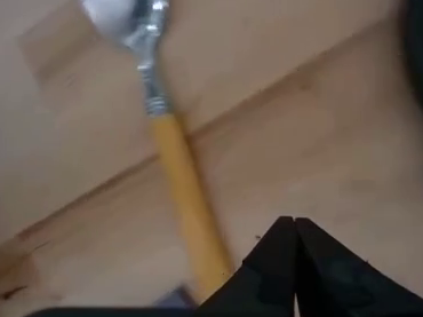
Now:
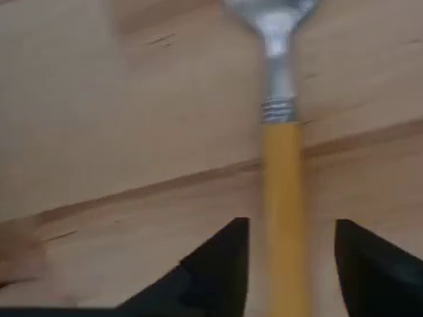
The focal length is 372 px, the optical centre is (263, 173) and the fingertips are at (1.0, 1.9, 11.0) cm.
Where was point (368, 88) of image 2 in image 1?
[223, 71]
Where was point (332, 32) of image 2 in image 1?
[185, 35]
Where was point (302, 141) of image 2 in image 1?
[184, 128]
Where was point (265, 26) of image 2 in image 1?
[135, 45]
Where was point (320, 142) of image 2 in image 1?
[200, 126]
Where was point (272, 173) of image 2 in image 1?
[167, 159]
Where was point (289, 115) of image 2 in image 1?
[167, 109]
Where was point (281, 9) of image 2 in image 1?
[141, 28]
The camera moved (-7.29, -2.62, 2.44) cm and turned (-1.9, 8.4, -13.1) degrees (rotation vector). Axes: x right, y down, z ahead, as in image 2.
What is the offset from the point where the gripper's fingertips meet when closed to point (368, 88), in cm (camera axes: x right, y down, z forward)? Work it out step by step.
In image 1: (223, 71)
Lens distortion: small
With the camera's turn undone = (223, 71) rotated by (1.9, -8.4, 13.1) degrees = (193, 42)
Shift in x = 193 − 368 = -175 px
Pixels from centre = 193 − 263 = -70 px
Depth = (focal length × move right − pixels from centre × move ahead) ÷ shift = (372 × (-7.29) − (-70) × 2.44) ÷ (-175) = (-2711.88 − (-170.8)) ÷ (-175) = -2541.08 ÷ (-175) = 14.5 cm
Right of the camera = (x − centre x) × depth ÷ focal length = (368 − 263) × 14.5 ÷ 372 = 4.1 cm
Down from the camera = (y − centre y) × depth ÷ focal length = (88 − 173) × 14.5 ÷ 372 = -3.3 cm
Offset = (right, down, depth) − fingertips = (4.1, -3.3, 14.5) − (1.0, 1.9, 11.0) = (3.1, -5.2, 3.5) cm
Would closing now pinch that exact spot? no
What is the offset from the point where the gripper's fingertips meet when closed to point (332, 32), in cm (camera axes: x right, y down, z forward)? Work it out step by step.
In image 1: (185, 35)
Lens distortion: small
With the camera's turn undone = (185, 35) rotated by (1.9, -8.4, 13.1) degrees = (162, -6)
Shift in x = 162 − 332 = -170 px
Pixels from centre = 162 − 263 = -101 px
Depth = (focal length × move right − pixels from centre × move ahead) ÷ shift = (372 × (-7.29) − (-101) × 2.44) ÷ (-170) = (-2711.88 − (-246.44)) ÷ (-170) = -2465.44 ÷ (-170) = 14.5 cm
Right of the camera = (x − centre x) × depth ÷ focal length = (332 − 263) × 14.5 ÷ 372 = 2.7 cm
Down from the camera = (y − centre y) × depth ÷ focal length = (32 − 173) × 14.5 ÷ 372 = -5.5 cm
Offset = (right, down, depth) − fingertips = (2.7, -5.5, 14.5) − (1.0, 1.9, 11.0) = (1.7, -7.4, 3.5) cm
Would closing now pinch that exact spot? no
